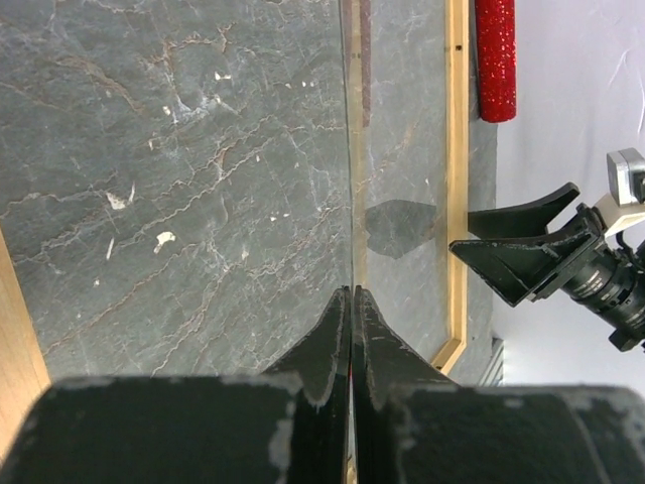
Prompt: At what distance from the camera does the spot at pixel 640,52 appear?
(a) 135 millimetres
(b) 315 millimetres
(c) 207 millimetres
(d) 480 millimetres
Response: d

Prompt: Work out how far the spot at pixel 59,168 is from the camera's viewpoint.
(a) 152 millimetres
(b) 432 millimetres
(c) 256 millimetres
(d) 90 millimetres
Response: a

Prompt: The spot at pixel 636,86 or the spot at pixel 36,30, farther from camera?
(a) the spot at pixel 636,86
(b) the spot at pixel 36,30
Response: a

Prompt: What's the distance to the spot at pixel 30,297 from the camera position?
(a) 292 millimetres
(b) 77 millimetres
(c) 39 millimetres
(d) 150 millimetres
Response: d

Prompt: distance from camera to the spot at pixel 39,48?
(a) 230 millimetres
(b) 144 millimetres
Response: b

